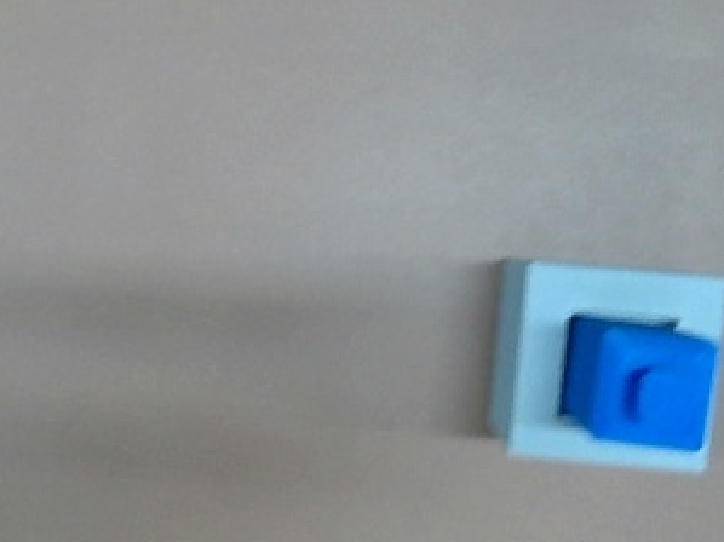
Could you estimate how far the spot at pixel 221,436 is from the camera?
I'd say 51.4 centimeters.

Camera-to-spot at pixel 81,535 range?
I'd say 51.6 centimeters.

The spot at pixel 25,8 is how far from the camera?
It's about 51.3 centimeters away.

